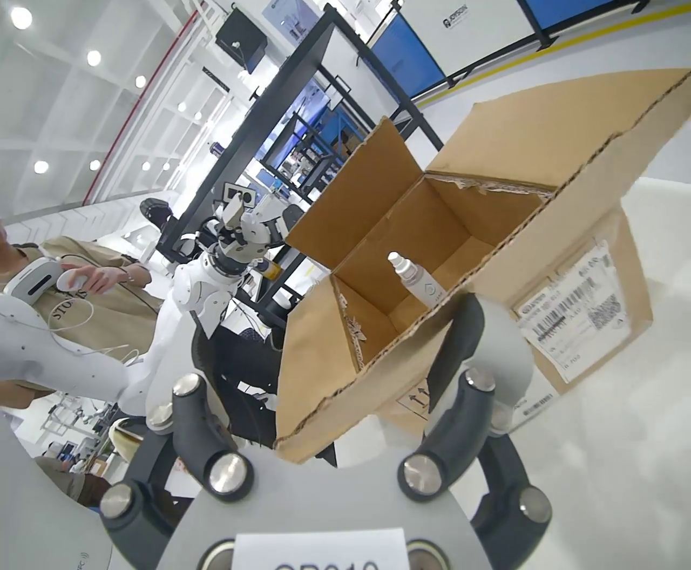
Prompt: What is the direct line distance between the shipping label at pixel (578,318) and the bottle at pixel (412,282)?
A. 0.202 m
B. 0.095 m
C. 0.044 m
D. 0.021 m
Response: A

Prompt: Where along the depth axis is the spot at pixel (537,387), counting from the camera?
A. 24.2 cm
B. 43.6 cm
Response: A

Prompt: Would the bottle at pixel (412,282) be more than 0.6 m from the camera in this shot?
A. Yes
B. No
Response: B

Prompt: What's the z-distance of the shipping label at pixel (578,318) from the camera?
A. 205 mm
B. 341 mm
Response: A

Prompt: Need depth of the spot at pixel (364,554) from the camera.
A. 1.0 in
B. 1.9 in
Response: B

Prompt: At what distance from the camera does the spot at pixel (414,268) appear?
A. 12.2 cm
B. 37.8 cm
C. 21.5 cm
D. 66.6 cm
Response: B

